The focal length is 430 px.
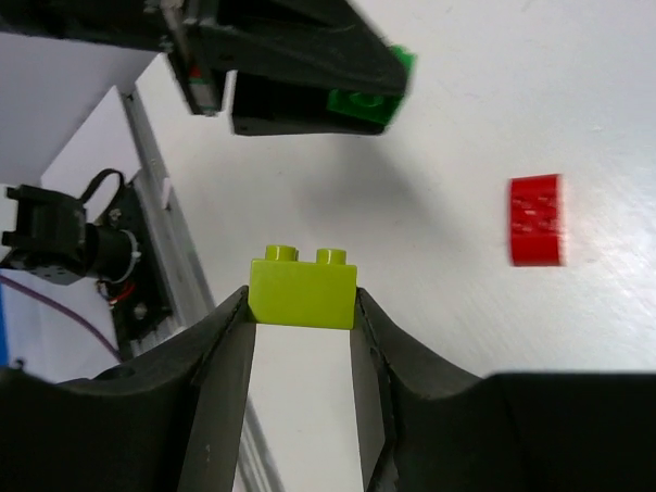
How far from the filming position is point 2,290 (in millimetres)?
712

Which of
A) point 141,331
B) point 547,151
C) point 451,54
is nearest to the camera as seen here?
point 547,151

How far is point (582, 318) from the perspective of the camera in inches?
10.54

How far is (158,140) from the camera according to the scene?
566 millimetres

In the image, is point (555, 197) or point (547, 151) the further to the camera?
point (547, 151)

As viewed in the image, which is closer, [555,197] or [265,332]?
[555,197]

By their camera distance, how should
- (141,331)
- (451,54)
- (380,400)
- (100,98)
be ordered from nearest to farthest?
(380,400)
(451,54)
(141,331)
(100,98)

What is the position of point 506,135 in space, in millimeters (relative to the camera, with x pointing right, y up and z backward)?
(133, 83, -319)

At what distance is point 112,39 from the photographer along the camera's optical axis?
0.189m

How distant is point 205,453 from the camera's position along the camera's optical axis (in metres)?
0.082

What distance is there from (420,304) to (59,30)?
0.901 ft

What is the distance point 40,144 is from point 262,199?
1.589ft

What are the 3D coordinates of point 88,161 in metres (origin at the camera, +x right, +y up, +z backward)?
(-0.368, 0.130, -0.644)

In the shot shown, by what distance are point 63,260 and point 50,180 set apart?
36.4 centimetres

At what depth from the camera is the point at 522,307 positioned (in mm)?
288

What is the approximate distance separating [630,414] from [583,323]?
0.275 meters

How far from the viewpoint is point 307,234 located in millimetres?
398

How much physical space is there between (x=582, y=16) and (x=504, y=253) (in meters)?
0.182

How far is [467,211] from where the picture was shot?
1.056 feet

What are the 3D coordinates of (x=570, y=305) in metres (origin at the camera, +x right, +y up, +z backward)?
(0.156, -0.038, -0.273)

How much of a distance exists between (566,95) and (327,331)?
0.838ft

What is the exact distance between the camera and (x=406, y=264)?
33.9 cm

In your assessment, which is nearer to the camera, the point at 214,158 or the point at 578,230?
the point at 578,230
